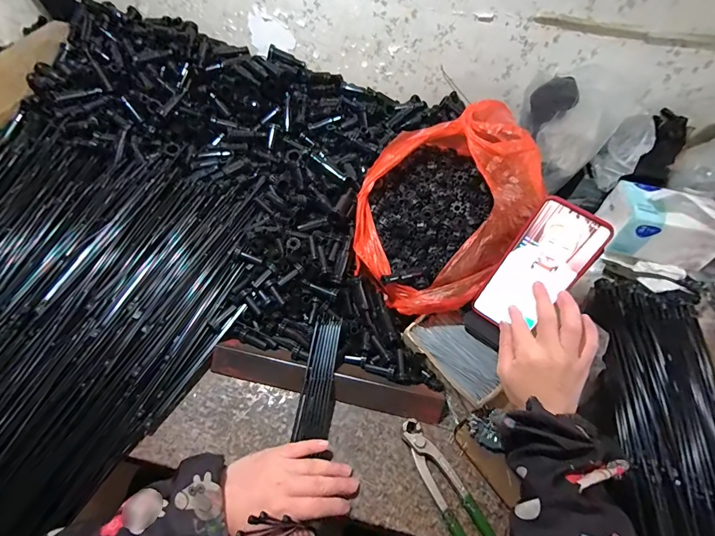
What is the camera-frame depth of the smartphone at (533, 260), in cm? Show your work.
Opposite edges: (583, 208), (496, 326)
Physical size across the view ≈ 16.6 cm
Size in pixels = √((583 − 496)² + (326 − 208)²) = 147 px
Focal length ≈ 370 px
Distance = focal length × physical size ÷ size in pixels = 370 × 16.6 ÷ 147 = 41.8 cm
